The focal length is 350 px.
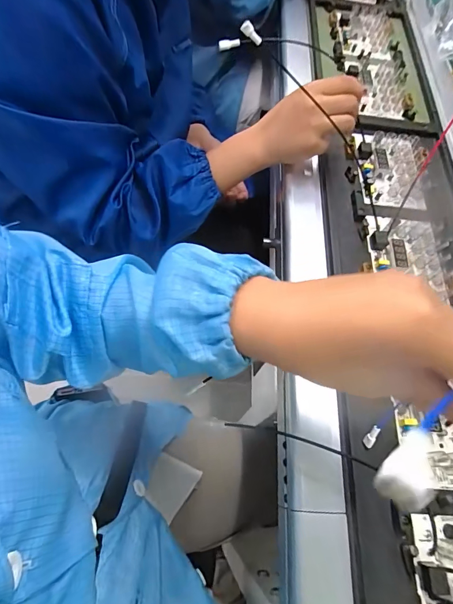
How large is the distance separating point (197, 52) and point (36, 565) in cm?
93.9

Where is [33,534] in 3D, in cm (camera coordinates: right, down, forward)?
(-11.5, 13.8, 20.7)

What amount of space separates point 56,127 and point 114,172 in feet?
0.268

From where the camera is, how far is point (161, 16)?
0.525 meters

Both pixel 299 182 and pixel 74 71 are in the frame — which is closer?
pixel 74 71

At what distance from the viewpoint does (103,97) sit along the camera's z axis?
391 millimetres

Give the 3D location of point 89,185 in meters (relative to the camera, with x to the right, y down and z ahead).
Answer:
(-0.167, -0.142, 0.431)

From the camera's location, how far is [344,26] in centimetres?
66.3

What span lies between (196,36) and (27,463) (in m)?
0.861

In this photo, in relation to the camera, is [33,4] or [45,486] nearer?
[45,486]

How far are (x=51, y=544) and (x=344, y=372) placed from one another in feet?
0.702

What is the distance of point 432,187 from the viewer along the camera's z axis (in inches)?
19.12

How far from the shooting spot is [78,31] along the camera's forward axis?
34.4cm

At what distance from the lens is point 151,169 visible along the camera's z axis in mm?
437

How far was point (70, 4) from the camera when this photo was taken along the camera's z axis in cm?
32.7

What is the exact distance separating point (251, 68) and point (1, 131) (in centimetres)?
65.0

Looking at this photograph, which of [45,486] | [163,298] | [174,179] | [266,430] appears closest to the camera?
[163,298]

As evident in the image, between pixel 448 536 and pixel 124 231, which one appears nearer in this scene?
pixel 448 536

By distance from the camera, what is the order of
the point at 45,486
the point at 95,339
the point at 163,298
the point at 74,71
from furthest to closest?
the point at 74,71 > the point at 95,339 > the point at 45,486 > the point at 163,298

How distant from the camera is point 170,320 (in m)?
0.198

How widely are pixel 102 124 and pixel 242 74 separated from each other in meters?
0.567

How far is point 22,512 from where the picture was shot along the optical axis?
0.653 ft

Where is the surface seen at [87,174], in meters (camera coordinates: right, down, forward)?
(-0.167, -0.152, 0.424)
